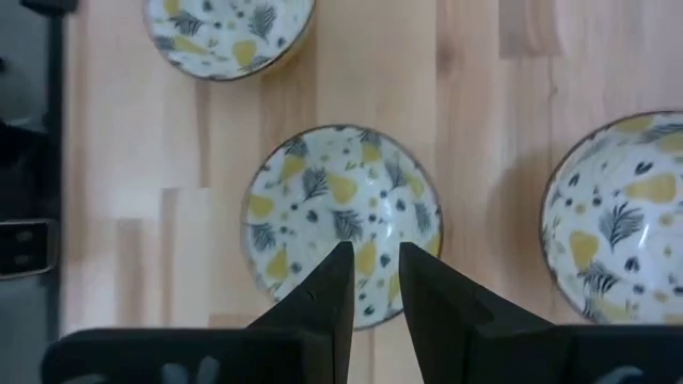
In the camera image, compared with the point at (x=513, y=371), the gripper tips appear higher.
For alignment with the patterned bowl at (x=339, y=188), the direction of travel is left.
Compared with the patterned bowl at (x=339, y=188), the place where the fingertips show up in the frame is lower.
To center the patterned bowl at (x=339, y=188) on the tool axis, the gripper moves 1 cm to the left and 3 cm down.
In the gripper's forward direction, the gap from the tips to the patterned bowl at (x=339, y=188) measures 14 cm.
